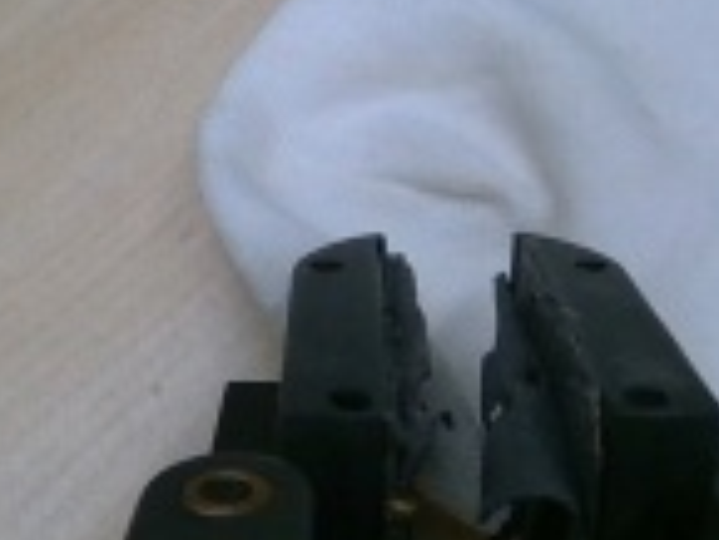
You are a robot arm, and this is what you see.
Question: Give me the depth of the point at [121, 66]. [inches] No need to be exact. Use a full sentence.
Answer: From where the picture was taken, the point at [121, 66] is about 5 inches away.

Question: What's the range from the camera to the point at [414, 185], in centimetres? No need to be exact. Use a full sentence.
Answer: The depth of the point at [414, 185] is 11 centimetres.

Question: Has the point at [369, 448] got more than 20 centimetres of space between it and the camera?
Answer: No

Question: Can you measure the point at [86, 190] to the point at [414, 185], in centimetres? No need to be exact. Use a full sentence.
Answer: distance from the point at [86, 190] to the point at [414, 185] is roughly 4 centimetres

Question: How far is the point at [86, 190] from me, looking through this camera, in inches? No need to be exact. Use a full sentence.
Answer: The distance between the lens and the point at [86, 190] is 5 inches.

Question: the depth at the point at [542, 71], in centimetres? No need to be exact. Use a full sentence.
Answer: The estimated depth of the point at [542, 71] from the camera is 11 centimetres.

